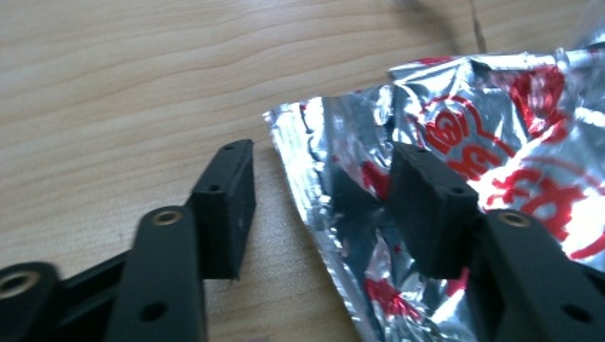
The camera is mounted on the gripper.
the wrapper at pixel column 457, row 143 or the spot at column 492, row 232 nearer to camera Answer: the spot at column 492, row 232
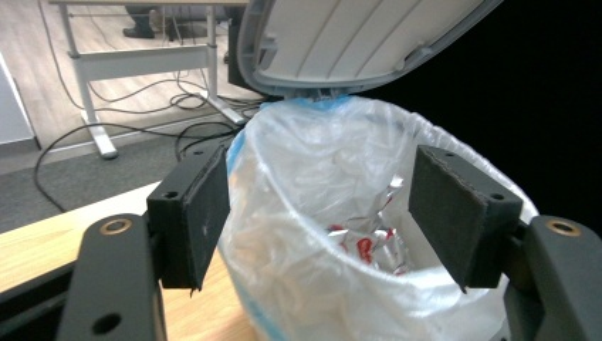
the spot at column 77, row 34 or the spot at column 487, row 228 nearer to camera Answer: the spot at column 487, row 228
